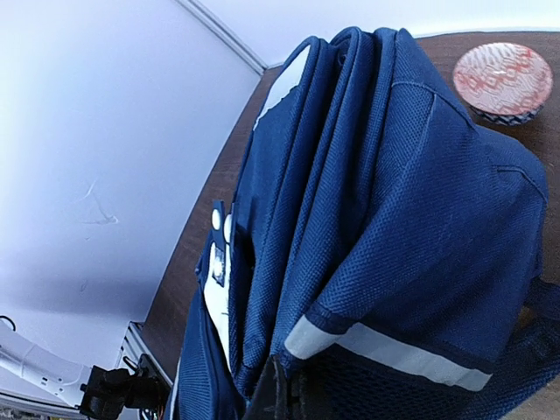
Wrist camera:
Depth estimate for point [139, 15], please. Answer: 501 mm.
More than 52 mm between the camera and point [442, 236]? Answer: Yes.
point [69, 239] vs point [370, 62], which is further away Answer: Point [69, 239].
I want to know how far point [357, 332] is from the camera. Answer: 94 mm.
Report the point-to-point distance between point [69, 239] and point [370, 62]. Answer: 621 mm.
